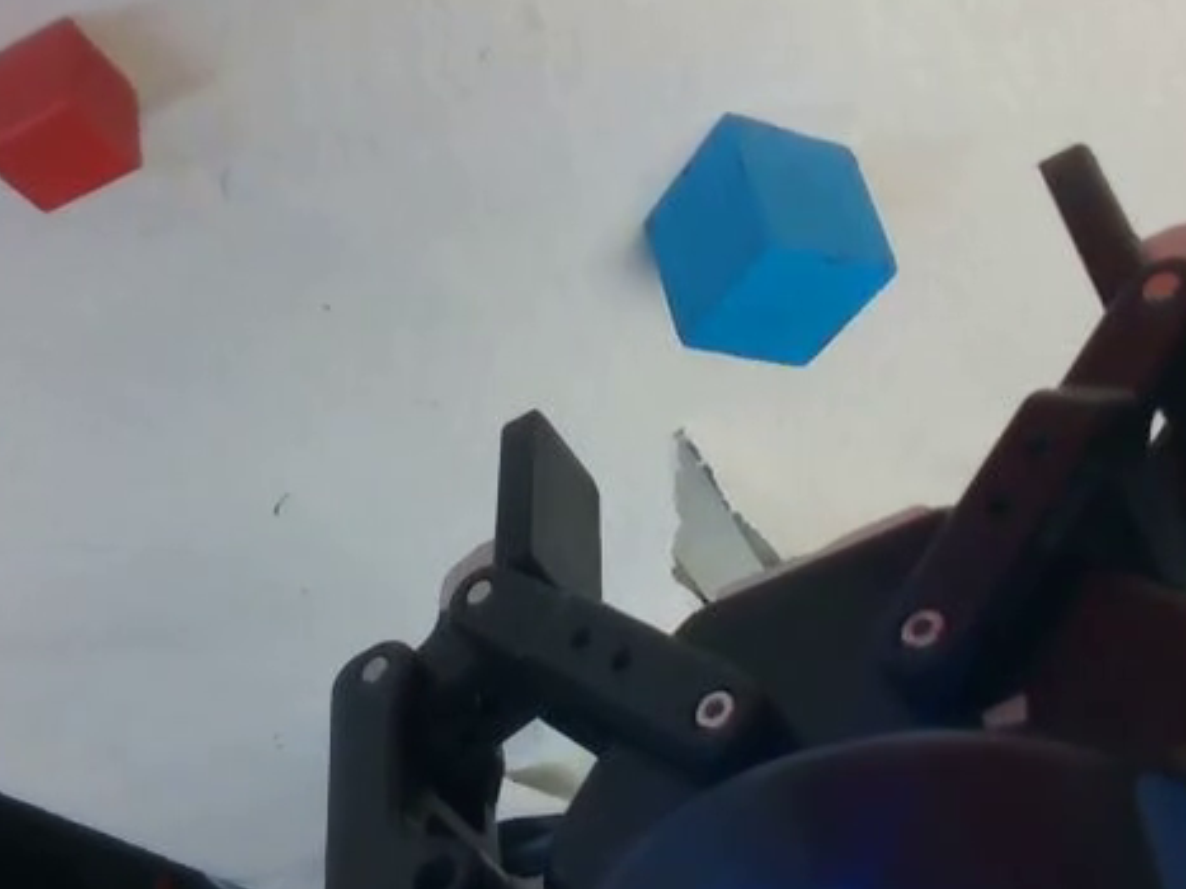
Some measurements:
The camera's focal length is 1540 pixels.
Camera-to-big blue cube at pixel 768,234 range (cm)? No need to be exact.
Answer:
The depth at the big blue cube at pixel 768,234 is 43cm.
To grasp the big blue cube at pixel 768,234, what opening width is needed (cm)? No need to be exact.
Answer:
The breadth of the big blue cube at pixel 768,234 is about 8cm.
Quick one: depth of the small red cube at pixel 57,113 (cm)? No need to be exact.
Answer:
The z-distance from the camera to the small red cube at pixel 57,113 is 37cm.
